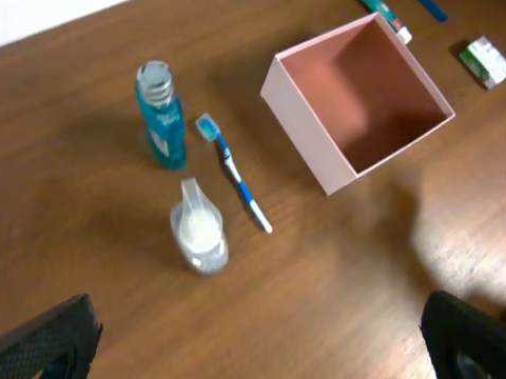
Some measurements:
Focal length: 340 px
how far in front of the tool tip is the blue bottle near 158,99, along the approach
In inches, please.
Approx. 10 in.

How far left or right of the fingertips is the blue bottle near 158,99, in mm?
It's 99 mm to the left.

